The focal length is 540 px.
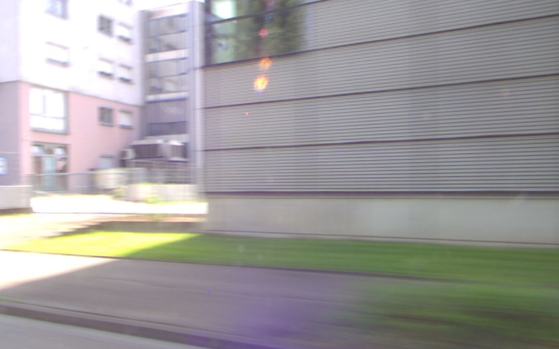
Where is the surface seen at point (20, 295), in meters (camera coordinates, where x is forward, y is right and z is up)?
(7.36, -3.72, -1.66)

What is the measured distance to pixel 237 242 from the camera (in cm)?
1283

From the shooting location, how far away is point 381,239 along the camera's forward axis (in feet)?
41.4

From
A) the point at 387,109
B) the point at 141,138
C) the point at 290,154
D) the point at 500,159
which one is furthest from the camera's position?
the point at 141,138

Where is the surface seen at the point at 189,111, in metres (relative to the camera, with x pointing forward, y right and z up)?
(40.75, -6.93, 4.62)

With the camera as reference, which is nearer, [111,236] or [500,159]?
[500,159]

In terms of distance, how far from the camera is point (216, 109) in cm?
1448

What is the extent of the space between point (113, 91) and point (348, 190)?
29.8m

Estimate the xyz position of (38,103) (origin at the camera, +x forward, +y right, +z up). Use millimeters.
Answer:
(32449, -14949, 4242)

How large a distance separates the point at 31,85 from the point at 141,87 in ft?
37.5

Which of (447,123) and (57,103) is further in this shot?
(57,103)

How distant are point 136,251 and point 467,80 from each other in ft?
25.6

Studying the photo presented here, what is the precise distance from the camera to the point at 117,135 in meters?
39.1

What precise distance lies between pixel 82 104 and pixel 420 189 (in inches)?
1138

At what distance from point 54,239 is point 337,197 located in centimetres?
758

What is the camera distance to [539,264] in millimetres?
9163

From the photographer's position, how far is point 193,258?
1044 cm

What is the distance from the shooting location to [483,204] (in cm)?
1172

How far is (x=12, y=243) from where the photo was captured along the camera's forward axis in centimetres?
1308

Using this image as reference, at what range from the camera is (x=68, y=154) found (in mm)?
34434

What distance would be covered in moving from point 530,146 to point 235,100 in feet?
22.7

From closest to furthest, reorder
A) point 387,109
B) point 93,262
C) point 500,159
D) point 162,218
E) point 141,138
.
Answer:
point 93,262
point 500,159
point 387,109
point 162,218
point 141,138
